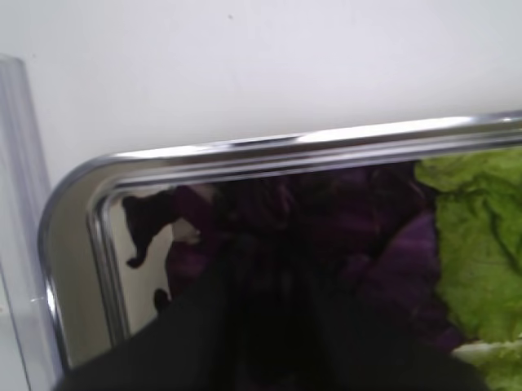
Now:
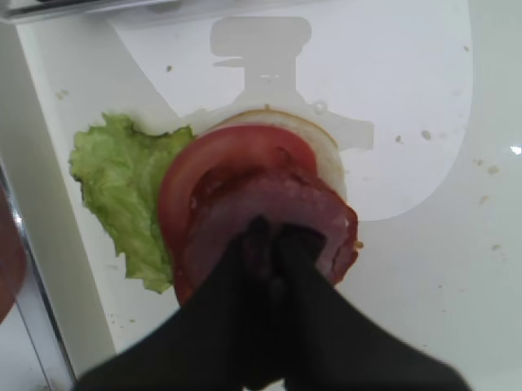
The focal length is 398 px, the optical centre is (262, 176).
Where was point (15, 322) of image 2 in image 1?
out of view
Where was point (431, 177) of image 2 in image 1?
out of view
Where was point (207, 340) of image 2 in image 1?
on the gripper
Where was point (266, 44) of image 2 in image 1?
out of view
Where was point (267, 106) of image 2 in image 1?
out of view
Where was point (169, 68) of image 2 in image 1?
out of view
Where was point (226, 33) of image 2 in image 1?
out of view
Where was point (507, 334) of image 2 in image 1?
out of view
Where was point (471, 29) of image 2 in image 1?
out of view
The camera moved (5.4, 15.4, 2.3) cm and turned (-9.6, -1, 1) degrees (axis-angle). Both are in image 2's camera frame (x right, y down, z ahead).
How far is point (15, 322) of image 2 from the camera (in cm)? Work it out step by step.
Same point in image 1: out of view, so can't triangulate
Estimated depth ~ 20.6 cm
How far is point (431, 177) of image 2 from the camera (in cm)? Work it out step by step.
Same point in image 1: out of view, so can't triangulate
Estimated depth ~ 17.5 cm
